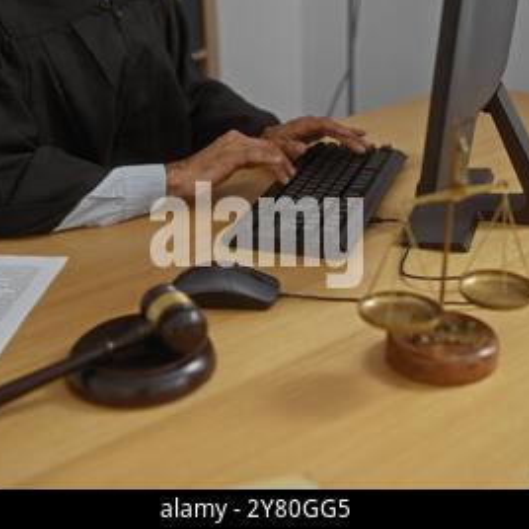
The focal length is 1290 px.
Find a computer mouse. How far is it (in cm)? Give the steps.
Position in the image: (229, 287)
Edge pixels: (174, 283), (279, 291)
Size in the image = √((279 − 174)² + (291 − 283)²) = 105 px
Real size ≈ 13.1 cm
Distance from the camera = focal length × real size ÷ size in the image = 1290 × 13.1 ÷ 105 = 160.9 cm
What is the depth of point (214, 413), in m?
1.440
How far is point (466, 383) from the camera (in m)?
1.476
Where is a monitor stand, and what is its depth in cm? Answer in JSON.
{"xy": [486, 204], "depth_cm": 189.2}
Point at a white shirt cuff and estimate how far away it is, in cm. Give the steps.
Position in the image: (119, 196)
Edge pixels: (54, 229), (166, 172)
Size in the image = √((166 − 54)² + (229 − 172)²) = 126 px
Real size ≈ 18.4 cm
Distance from the camera = focal length × real size ÷ size in the image = 1290 × 18.4 ÷ 126 = 188.4 cm
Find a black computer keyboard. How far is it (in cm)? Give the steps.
Position in the image: (324, 186)
Edge pixels: (233, 245), (401, 152)
Size in the image = √((401 − 233)² + (245 − 152)²) = 192 px
Real size ≈ 28.8 cm
Distance from the camera = focal length × real size ÷ size in the image = 1290 × 28.8 ÷ 192 = 193.5 cm
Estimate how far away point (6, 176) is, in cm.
185.3
